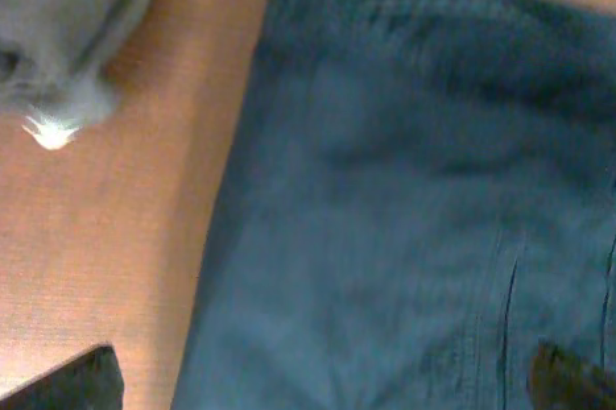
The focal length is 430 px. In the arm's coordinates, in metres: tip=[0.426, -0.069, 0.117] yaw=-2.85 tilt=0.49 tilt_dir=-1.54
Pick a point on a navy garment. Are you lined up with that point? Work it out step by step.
Navy garment: at (466, 165)
Where the gripper would land: (294, 290)
Gap right in the image ≈ 0.082 m
Gap up in the image ≈ 0.059 m
Image right, in the arm's axes = (cos(yaw), sin(yaw)) = (cos(-2.85), sin(-2.85)) = (-0.958, -0.287)
Image up, in the arm's axes = (-sin(yaw), cos(yaw)) = (0.287, -0.958)
Move = gap right × image right + gap up × image up = 0.082 × (-0.958, -0.287) + 0.059 × (0.287, -0.958) = (-0.062, -0.080) m
Goal = tip + move = (0.426, -0.069) + (-0.062, -0.080) = (0.364, -0.149) m
Length of the move = √((-0.062)² + (-0.080)²) = 0.101 m
Lined up (within 0.02 m)? 0.101 ≥ 0.02, so no
